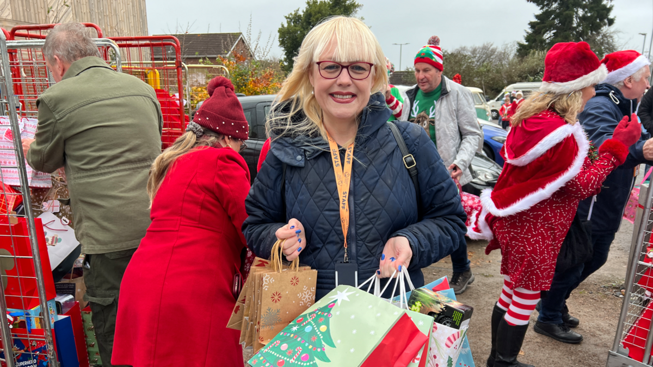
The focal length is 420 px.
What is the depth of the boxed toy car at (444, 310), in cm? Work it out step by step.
Opposite edges: (410, 296), (469, 320)
Real size ≈ 20.2 cm
Size in pixels = √((469 − 410)² + (320 − 296)²) = 64 px
Distance from the camera = focal length × real size / size in pixels = 420 × 20.2 / 64 = 132.6 cm
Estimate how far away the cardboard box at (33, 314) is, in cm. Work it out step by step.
Opposite edges: (13, 322), (57, 312)
Real size ≈ 26.8 cm
Size in pixels = √((57 − 13)² + (322 − 312)²) = 45 px
Distance from the camera = focal length × real size / size in pixels = 420 × 26.8 / 45 = 250.1 cm
